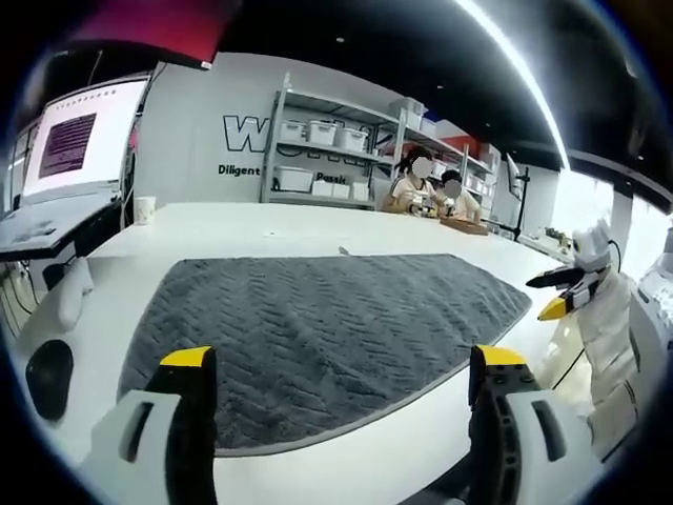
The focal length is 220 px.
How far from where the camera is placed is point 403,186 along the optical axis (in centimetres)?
166.8

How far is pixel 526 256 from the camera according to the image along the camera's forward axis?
936 millimetres

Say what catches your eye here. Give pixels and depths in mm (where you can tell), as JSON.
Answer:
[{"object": "shelves", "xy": [326, 147], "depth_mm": 2141}, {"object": "towel", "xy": [315, 326], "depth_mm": 243}, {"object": "white table", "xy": [231, 216]}]

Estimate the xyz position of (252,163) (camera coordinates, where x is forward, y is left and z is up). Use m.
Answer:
(2.427, 1.082, 1.087)

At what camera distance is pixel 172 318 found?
193 mm

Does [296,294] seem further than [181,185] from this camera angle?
No

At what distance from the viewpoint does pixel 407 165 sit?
1684 mm

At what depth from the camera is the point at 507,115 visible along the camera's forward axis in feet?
8.293

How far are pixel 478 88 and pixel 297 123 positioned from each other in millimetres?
2744

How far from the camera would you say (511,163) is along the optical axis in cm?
149.9

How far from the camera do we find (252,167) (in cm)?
244.4

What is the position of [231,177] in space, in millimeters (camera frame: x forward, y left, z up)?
(2368, 1329, 911)

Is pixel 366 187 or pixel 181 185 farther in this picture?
pixel 366 187

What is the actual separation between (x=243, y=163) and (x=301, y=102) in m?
1.011

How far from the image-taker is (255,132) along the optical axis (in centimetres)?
229.9

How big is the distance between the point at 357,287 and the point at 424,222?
110.9 cm

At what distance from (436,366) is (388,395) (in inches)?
2.76

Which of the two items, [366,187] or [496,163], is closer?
[366,187]
